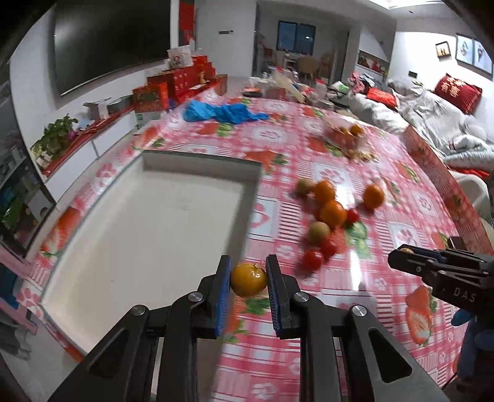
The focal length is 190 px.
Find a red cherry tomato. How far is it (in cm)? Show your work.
Position in the image: (312, 258)
Opposite edges: (309, 271), (315, 250)
Span in the image = √((315 - 309)² + (271 - 250)²) = 22 px
True span ≈ 2.3 cm
Distance = focal length · true span / span in the image = 190 · 2.3 / 22 = 19.9 cm
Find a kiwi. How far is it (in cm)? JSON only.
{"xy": [318, 233], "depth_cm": 20.6}
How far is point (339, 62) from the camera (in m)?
3.51
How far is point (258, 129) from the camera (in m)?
0.43
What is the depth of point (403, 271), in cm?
12.6
